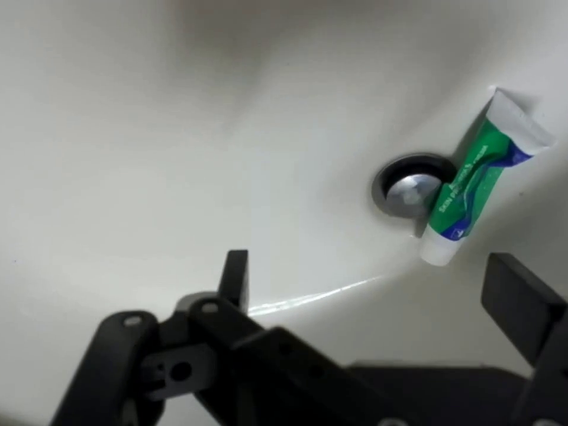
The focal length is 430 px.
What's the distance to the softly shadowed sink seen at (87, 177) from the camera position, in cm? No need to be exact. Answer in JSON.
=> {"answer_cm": 25}
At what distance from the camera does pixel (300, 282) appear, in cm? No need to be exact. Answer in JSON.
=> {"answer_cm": 33}
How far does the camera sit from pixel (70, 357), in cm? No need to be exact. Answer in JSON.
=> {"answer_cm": 29}
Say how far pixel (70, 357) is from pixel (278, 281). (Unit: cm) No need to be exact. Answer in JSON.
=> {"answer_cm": 15}
